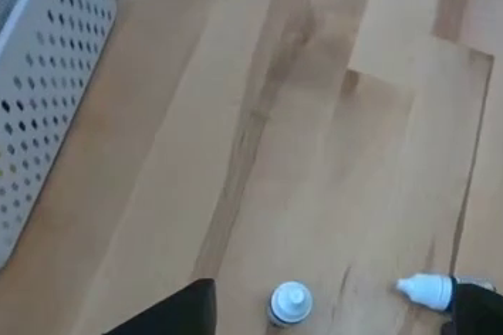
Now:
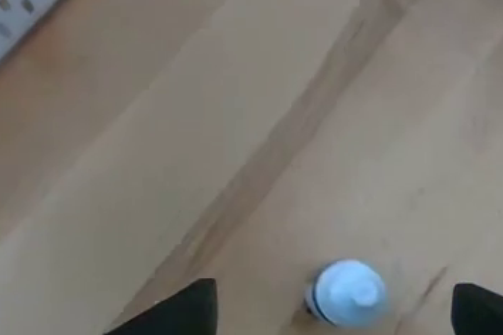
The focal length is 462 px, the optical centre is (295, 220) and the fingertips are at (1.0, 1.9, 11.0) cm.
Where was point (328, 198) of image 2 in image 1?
[262, 247]
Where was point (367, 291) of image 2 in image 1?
[298, 295]
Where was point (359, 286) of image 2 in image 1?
[293, 294]
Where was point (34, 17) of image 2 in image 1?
[32, 203]
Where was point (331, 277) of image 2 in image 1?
[277, 296]
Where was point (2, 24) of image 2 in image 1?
[18, 216]
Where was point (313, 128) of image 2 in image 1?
[237, 208]
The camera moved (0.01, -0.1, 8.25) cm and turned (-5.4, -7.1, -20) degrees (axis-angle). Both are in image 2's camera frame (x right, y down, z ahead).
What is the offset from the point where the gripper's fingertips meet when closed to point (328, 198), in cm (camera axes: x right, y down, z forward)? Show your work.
In image 1: (262, 247)
Lens distortion: small
Corrected for the turn = (262, 247) rotated by (5.4, 7.1, 20) degrees = (319, 201)
Disparity in x = 319 − 328 = -9 px, too small to triangulate
Depth ≈ 15.5 cm
Right of the camera = (x − centre x) × depth ÷ focal length = (328 − 295) × 15.5 ÷ 462 = 1.1 cm
Down from the camera = (y − centre y) × depth ÷ focal length = (198 − 220) × 15.5 ÷ 462 = -0.7 cm
From the fingertips = (right, down, depth) − fingertips = (1.1, -0.7, 15.5) − (1.0, 1.9, 11.0) = (0.1, -2.6, 4.5) cm
Is that point where the fingertips would close? no
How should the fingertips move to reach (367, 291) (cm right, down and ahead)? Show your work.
In image 1: (298, 295)
Lens distortion: small
Corrected for the turn = (298, 295) rotated by (5.4, 7.1, 20) degrees = (336, 258)
Disparity in y = 258 − 291 = -33 px
Pixels from centre = 258 − 220 = 38 px
Depth = (focal length × move down − pixels from centre × move ahead) ÷ disparity = (462 × (-0.1) − 38 × 8.25) ÷ (-33) = (-46.2 − 313.5) ÷ (-33) = -359.7 ÷ (-33) = 10.9 cm
Right of the camera = (x − centre x) × depth ÷ focal length = (367 − 295) × 10.9 ÷ 462 = 1.7 cm
Down from the camera = (y − centre y) × depth ÷ focal length = (291 − 220) × 10.9 ÷ 462 = 1.7 cm
From the fingertips = (right, down, depth) − fingertips = (1.7, 1.7, 10.9) − (1.0, 1.9, 11.0) = (0.7, -0.2, -0.1) cm
Is that point where the fingertips would close? yes
